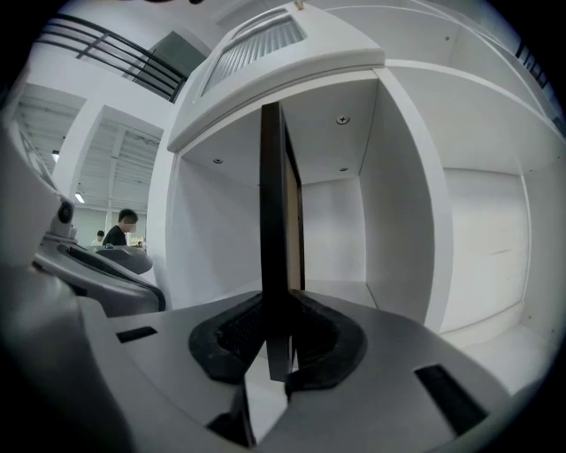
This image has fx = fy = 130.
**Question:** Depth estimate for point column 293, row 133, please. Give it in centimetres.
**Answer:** 14.4 centimetres

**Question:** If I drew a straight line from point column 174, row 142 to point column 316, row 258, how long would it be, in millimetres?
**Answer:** 353 millimetres

